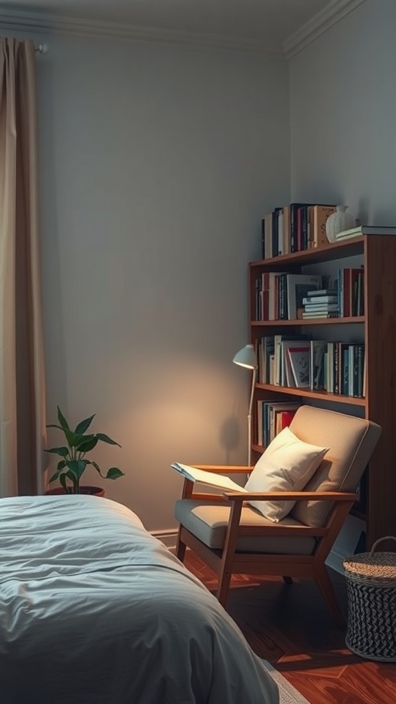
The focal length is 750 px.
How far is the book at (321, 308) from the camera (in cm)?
368.4
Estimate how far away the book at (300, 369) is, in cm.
396.5
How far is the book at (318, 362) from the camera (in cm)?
380.5
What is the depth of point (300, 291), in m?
4.004
